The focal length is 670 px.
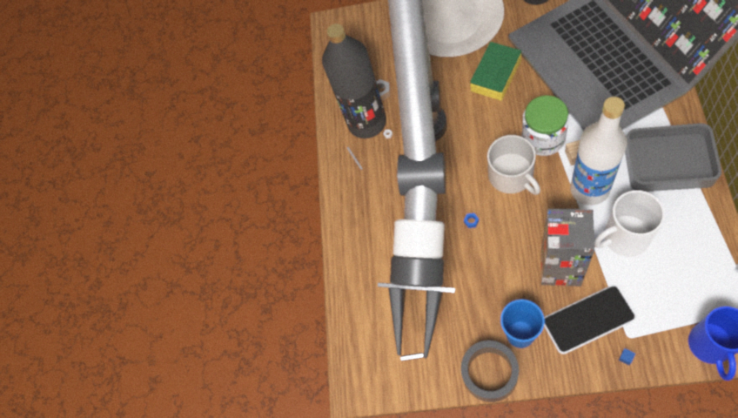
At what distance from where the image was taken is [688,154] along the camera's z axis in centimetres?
129.6

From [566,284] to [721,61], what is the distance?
37.32 inches

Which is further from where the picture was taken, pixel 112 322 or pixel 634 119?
pixel 112 322

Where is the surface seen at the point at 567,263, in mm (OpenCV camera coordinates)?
(336, 92, 1126)

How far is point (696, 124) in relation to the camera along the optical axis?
1.283 meters

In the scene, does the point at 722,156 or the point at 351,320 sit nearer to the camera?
the point at 351,320

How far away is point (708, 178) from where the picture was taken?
123.6 centimetres

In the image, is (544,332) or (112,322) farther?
(112,322)

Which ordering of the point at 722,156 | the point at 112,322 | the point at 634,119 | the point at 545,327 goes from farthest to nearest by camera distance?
the point at 112,322, the point at 722,156, the point at 634,119, the point at 545,327

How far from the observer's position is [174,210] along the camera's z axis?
2251 mm

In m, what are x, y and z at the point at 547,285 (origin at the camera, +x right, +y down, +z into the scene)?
(0.334, 0.142, 1.246)

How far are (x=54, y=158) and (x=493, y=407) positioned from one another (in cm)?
176.4

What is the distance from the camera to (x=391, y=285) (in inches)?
39.21

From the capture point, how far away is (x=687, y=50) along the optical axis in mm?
1322

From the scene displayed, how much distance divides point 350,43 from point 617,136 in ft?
1.608

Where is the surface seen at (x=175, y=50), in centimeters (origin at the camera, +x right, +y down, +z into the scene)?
(-73.5, -60.3, 253.4)

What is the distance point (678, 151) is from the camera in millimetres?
1302

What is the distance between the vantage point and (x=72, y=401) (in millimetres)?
2043

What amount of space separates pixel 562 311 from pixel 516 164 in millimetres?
314

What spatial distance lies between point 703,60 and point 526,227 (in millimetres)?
473

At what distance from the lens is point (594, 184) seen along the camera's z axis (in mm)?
1208

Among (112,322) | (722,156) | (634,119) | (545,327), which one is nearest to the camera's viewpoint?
(545,327)

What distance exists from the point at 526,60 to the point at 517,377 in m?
0.681
